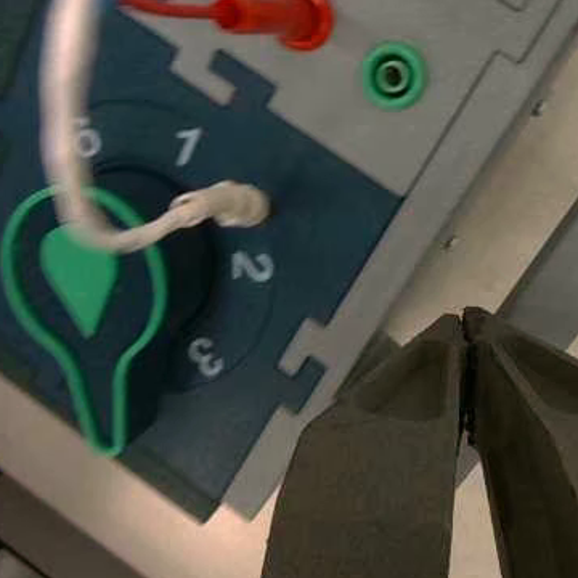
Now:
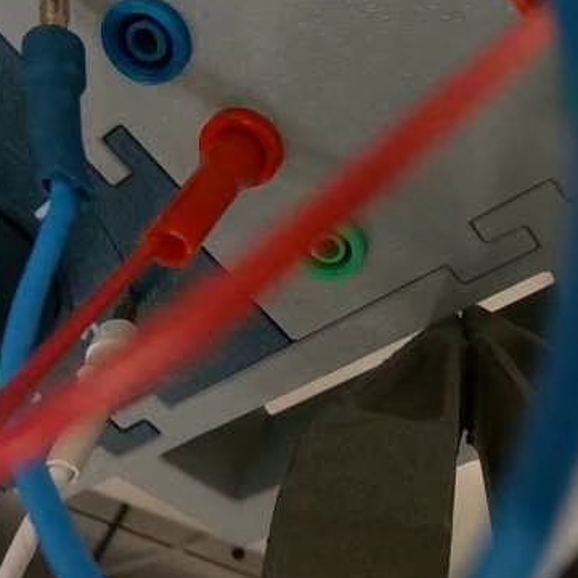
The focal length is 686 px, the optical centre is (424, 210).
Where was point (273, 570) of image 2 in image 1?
on the gripper
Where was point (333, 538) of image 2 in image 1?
on the gripper
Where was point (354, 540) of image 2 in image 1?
on the gripper
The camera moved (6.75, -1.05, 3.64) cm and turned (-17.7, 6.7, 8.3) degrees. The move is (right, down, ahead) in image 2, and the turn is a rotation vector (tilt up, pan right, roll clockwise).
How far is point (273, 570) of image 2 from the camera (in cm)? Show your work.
In image 1: it moves with the camera, so can't triangulate
Depth ≈ 7.0 cm
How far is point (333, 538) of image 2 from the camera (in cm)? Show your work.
In image 1: it moves with the camera, so can't triangulate
Depth ≈ 6.9 cm
